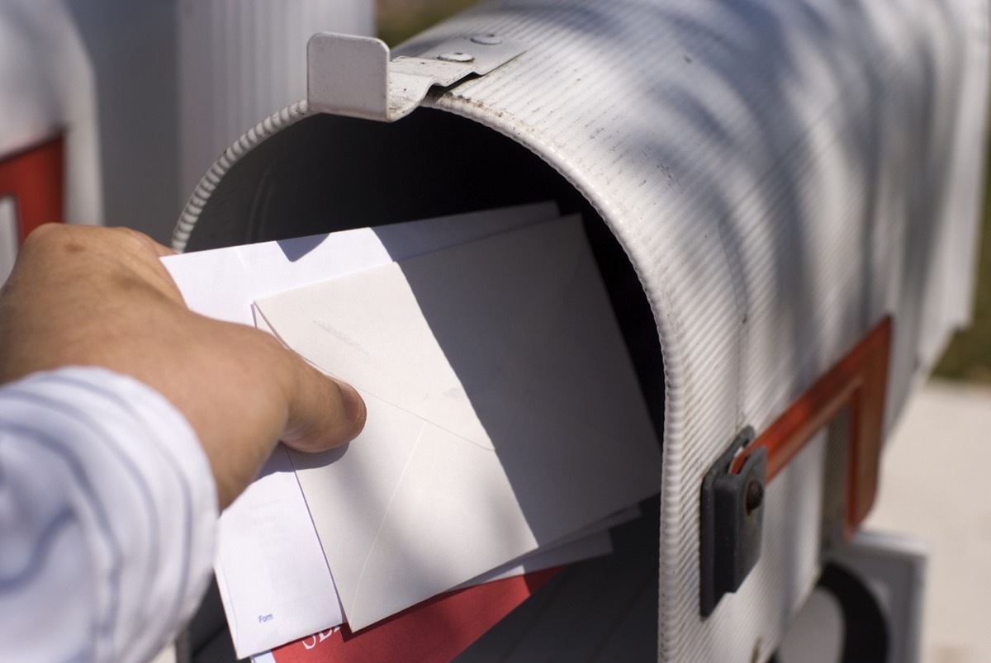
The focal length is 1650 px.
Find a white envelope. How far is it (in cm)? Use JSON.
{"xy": [277, 504], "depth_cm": 47.9}
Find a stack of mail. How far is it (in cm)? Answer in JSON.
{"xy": [441, 414], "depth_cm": 51.0}
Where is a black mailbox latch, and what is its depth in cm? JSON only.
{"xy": [730, 521], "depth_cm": 48.2}
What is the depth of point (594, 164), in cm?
46.0
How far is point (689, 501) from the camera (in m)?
0.471
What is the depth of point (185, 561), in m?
0.383
